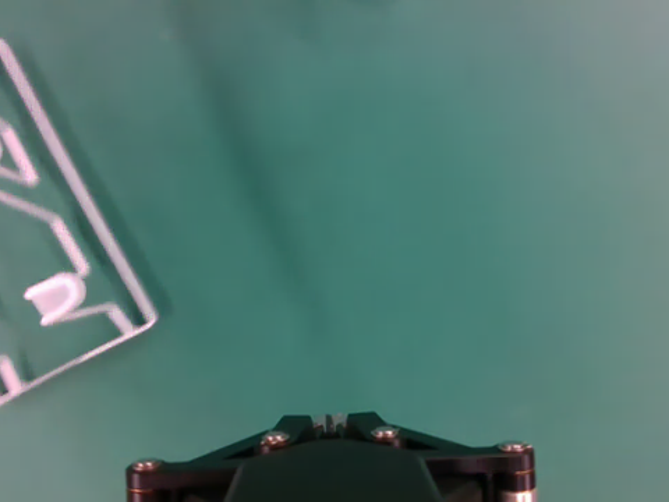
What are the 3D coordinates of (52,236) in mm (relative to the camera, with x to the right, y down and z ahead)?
(-204, -11, 459)

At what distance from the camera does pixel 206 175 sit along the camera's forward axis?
467 mm

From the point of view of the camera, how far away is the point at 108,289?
0.463 meters

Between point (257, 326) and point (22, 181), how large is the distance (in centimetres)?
19.8

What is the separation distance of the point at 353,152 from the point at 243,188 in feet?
0.286

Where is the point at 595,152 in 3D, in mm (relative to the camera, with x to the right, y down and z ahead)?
(204, -77, 494)

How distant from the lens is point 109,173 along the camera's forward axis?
0.461 metres

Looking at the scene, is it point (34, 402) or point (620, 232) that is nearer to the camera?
point (34, 402)

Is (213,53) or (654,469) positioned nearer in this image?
(213,53)

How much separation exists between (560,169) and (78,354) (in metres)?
0.391

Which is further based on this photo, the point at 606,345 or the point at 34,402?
the point at 606,345

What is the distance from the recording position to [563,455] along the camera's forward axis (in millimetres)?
495

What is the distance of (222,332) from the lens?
18.59 inches

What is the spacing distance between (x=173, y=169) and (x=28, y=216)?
0.108 m

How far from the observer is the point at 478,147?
1.593ft

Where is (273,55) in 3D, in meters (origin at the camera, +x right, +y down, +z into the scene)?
(-0.045, -0.145, 0.471)

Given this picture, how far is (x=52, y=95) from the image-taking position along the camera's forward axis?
0.456m

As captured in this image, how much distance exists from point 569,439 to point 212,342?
0.289 m

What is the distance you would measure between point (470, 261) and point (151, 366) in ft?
0.834

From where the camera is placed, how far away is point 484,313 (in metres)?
0.487

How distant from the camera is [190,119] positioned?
0.466 meters
